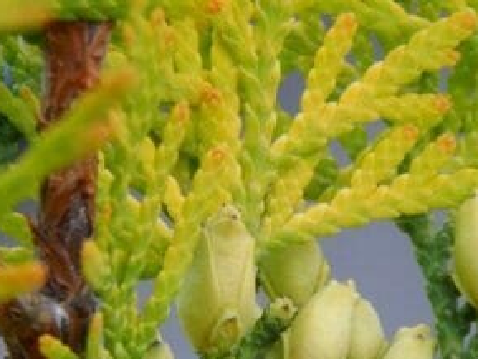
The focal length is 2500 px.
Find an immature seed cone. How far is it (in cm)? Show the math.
Location: (219, 287)
Edge pixels: (209, 354), (230, 207)
Size in pixels = √((230 - 209)² + (354 - 207)²) = 148 px
Physical size ≈ 1.1 cm
Depth = focal length × physical size / size in pixels = 2500 × 1.1 / 148 = 18.6 cm
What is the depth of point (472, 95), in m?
0.199
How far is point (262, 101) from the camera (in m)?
0.186
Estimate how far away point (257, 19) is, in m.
0.188
